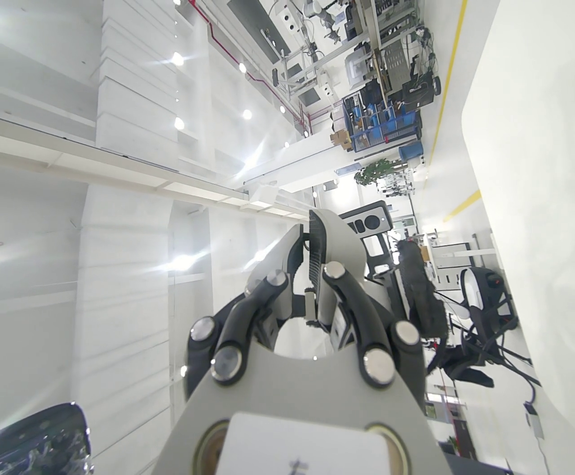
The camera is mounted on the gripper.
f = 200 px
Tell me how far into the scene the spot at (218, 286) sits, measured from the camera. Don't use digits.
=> five hundred ten centimetres
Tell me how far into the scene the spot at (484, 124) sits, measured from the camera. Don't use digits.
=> thirty-eight centimetres
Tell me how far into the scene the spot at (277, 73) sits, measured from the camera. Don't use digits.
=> three hundred seventy-eight centimetres
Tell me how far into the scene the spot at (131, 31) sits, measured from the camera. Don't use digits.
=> three hundred seventy-seven centimetres
